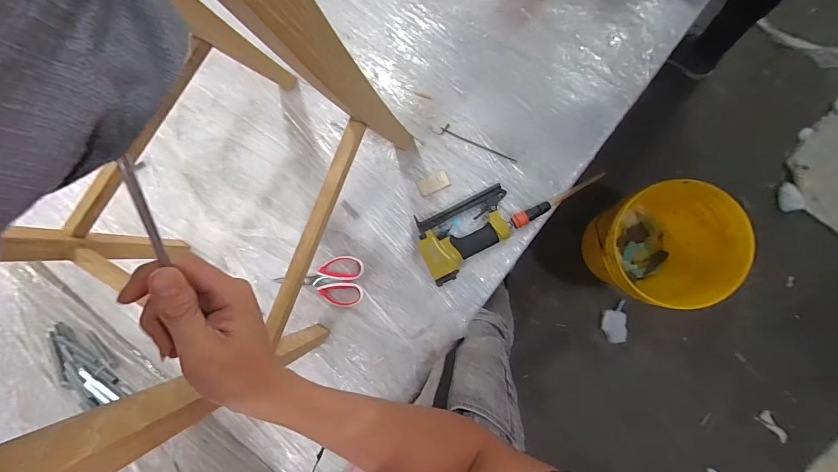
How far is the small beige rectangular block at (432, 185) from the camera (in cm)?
74.7
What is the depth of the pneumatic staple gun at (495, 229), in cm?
70.8
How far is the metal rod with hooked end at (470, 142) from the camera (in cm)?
75.1
